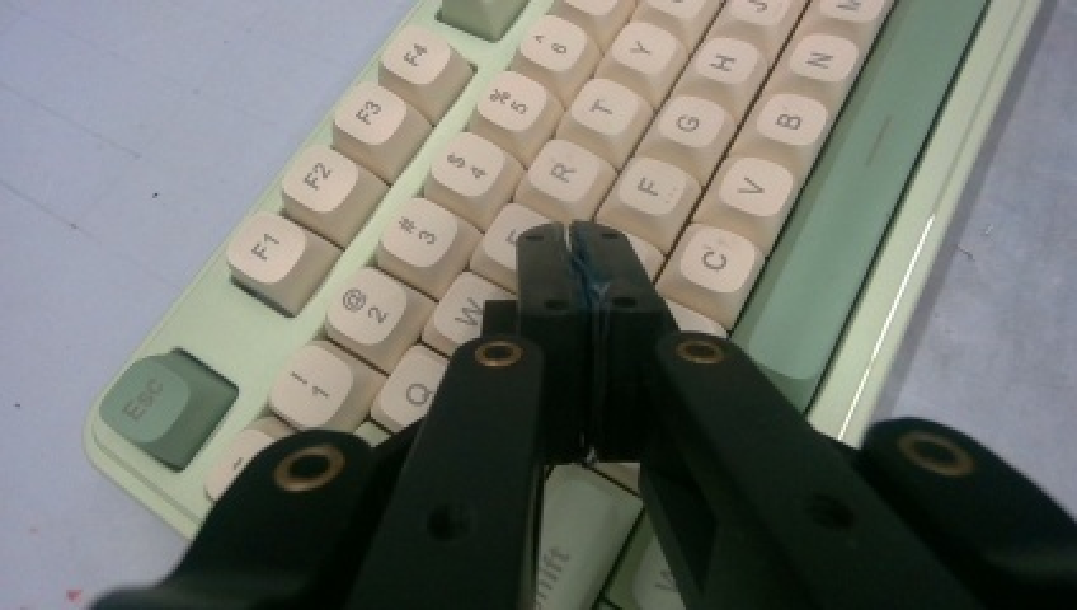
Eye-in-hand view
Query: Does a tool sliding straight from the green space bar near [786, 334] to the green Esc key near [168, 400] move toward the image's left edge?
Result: yes
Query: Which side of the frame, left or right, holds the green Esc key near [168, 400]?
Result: left
